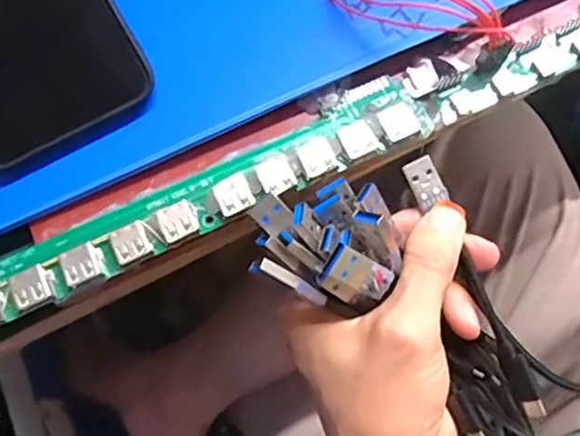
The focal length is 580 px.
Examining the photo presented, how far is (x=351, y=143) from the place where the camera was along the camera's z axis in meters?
0.229

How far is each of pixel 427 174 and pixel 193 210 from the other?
3.66 inches

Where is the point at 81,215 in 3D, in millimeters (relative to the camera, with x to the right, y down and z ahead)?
(-84, -1, 239)

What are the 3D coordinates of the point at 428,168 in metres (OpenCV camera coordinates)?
(0.055, -0.020, 0.225)

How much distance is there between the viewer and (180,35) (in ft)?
0.850

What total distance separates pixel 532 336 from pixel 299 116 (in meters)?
0.244

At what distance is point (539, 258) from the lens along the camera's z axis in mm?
384

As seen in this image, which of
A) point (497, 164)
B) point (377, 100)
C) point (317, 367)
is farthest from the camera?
point (497, 164)

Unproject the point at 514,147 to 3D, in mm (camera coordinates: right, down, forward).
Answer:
(151, -47, 383)

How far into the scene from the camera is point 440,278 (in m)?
0.205

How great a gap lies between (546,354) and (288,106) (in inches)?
10.04

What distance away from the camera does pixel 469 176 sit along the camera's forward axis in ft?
1.256

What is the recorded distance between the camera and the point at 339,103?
9.53 inches

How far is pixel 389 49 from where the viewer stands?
0.236 metres

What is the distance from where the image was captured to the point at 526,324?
38.5 centimetres

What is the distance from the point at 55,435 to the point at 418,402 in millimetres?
398

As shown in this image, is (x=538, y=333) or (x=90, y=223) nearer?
(x=90, y=223)

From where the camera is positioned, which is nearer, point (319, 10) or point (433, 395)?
point (433, 395)

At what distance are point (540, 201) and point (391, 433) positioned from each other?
0.242m

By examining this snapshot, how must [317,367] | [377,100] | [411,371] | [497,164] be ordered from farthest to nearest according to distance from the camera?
[497,164], [377,100], [317,367], [411,371]

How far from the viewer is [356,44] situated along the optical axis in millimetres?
242

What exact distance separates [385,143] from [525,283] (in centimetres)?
21.0

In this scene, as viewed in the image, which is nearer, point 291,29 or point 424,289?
point 424,289
